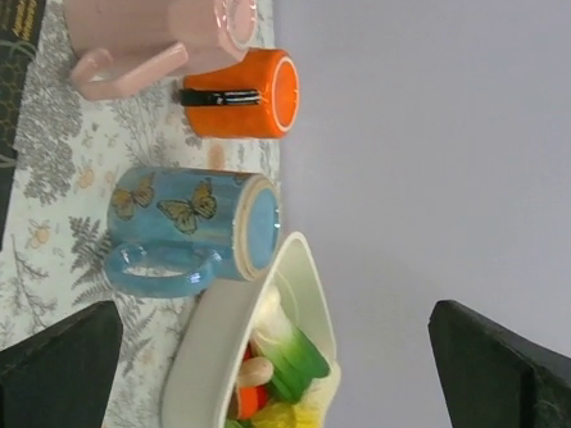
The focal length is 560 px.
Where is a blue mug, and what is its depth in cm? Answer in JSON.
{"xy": [194, 217], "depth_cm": 40.6}
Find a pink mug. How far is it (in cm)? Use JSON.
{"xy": [161, 9], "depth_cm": 34.3}
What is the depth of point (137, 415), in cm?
50.2
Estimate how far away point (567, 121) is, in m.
0.618
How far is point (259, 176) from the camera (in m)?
0.421
